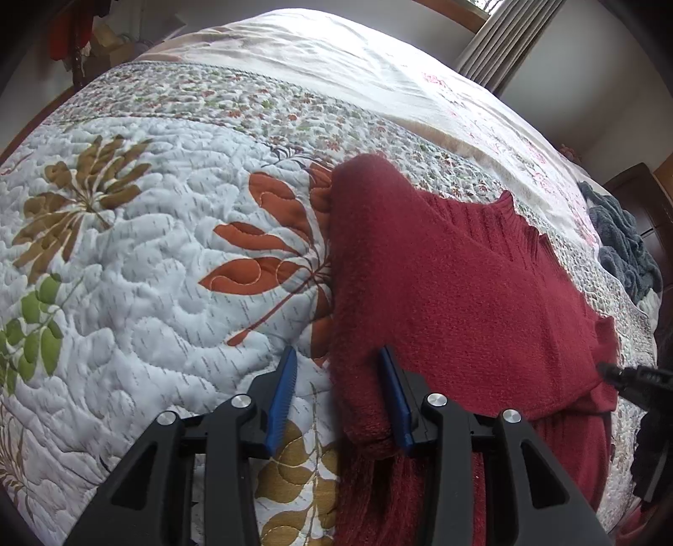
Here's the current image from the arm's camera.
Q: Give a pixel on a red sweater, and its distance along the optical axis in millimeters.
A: 454,286, 152 mm
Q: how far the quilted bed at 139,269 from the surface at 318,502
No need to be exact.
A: ~129 mm.
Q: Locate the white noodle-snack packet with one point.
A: This photo doesn't show any white noodle-snack packet.
